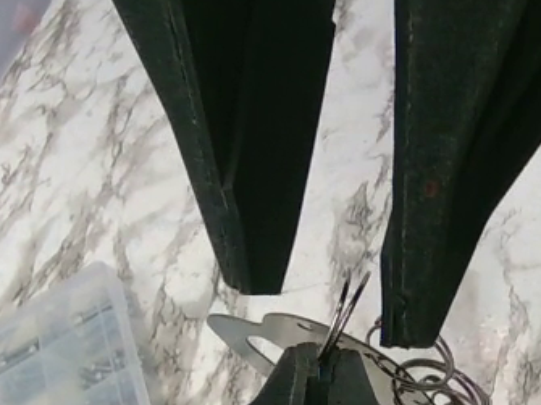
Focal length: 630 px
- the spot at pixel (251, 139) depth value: 0.120 m
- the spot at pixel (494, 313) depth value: 0.388 m
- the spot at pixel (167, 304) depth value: 0.504 m
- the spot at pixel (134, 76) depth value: 0.697 m
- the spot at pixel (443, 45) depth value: 0.082 m
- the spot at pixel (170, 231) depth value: 0.548 m
